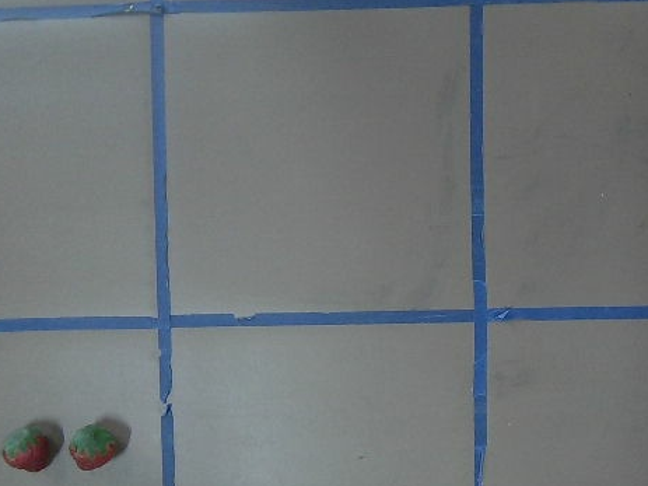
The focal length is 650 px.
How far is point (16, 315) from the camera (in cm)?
50.5
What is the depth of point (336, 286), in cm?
50.0
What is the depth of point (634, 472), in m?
0.504
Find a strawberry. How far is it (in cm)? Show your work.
Position in the image: (25, 451)
Edges: (26, 427), (26, 471)
Apparent size = 471 - 427 = 44 px
Real size ≈ 3.2 cm
Distance from the camera = focal length * real size / apparent size = 650 * 3.2 / 44 = 47.3 cm
